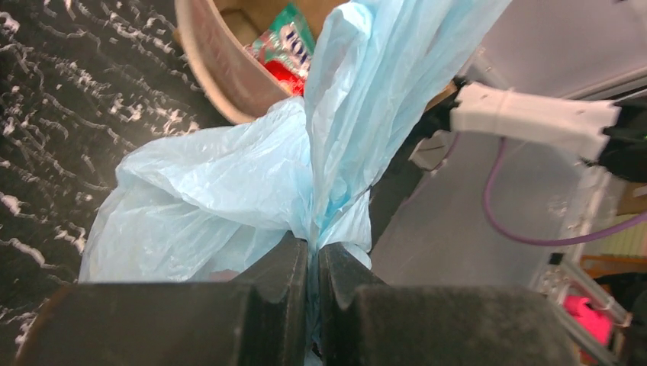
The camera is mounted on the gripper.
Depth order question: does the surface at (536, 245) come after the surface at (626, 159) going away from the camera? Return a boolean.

True

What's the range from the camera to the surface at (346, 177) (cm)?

The range from the camera to the surface at (346, 177) is 10.3 cm.

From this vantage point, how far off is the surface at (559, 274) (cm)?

From the viewpoint of this photo, the surface at (559, 274) is 73.0 cm away.

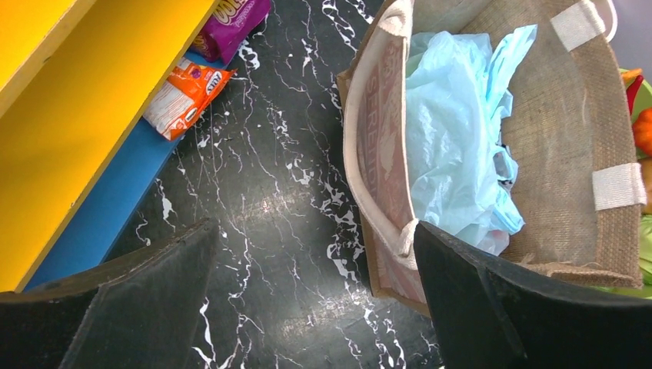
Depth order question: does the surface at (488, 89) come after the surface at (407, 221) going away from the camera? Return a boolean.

True

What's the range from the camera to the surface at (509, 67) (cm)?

The range from the camera to the surface at (509, 67) is 33.6 cm.

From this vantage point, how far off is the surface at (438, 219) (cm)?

From the viewpoint of this photo, the surface at (438, 219) is 29.0 cm away.

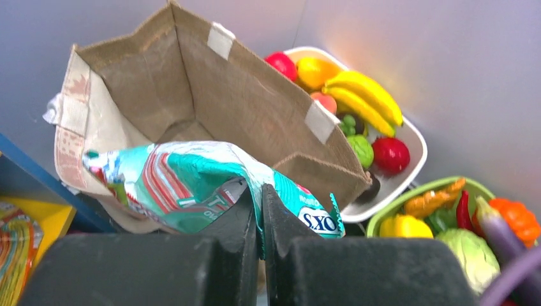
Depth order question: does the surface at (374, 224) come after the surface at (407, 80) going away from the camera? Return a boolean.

False

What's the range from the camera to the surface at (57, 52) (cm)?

The range from the camera to the surface at (57, 52) is 33.8 cm.

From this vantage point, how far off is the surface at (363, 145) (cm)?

From the viewpoint of this photo, the surface at (363, 145) is 51.3 cm away.

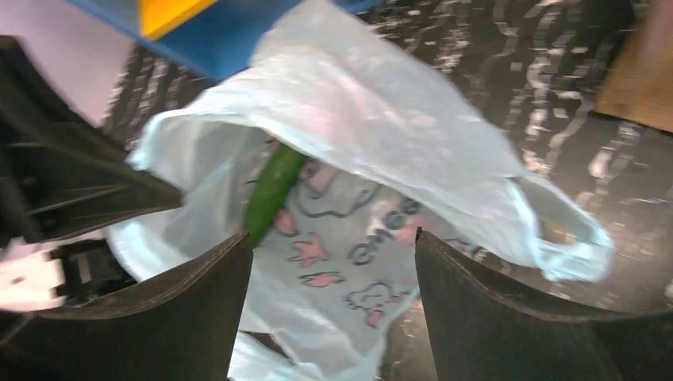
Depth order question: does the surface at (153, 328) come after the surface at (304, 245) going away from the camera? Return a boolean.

False

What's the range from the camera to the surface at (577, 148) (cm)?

The range from the camera to the surface at (577, 148) is 34.9 cm.

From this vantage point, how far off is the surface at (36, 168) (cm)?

From the viewpoint of this photo, the surface at (36, 168) is 17.5 cm away.

